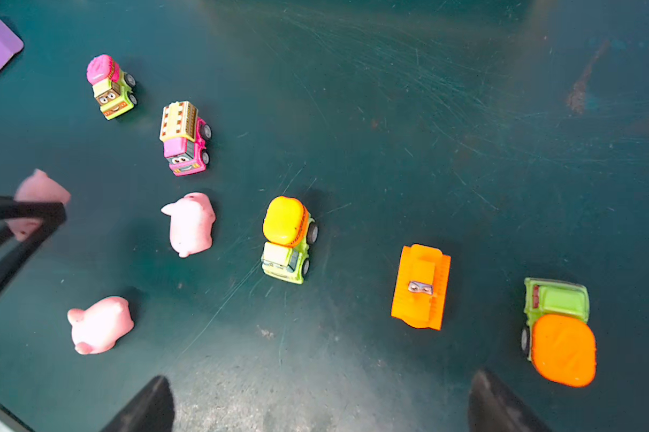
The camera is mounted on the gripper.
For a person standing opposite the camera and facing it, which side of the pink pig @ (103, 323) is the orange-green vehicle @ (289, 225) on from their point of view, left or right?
left
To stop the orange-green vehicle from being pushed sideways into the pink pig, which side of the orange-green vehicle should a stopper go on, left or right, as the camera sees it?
left
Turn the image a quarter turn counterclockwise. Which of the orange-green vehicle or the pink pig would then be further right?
the pink pig
